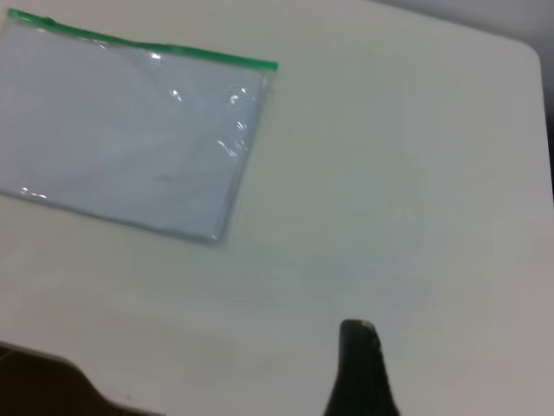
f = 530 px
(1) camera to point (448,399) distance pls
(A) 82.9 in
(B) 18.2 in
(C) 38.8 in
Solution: B
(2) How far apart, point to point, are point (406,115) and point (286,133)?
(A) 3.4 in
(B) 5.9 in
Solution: B
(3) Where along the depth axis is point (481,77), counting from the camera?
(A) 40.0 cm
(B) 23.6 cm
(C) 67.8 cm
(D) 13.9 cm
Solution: C
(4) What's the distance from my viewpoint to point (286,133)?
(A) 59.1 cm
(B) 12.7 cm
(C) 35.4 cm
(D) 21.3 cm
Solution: A
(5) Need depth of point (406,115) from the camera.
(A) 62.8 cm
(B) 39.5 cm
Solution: A
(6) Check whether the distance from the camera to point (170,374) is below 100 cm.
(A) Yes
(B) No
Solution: A
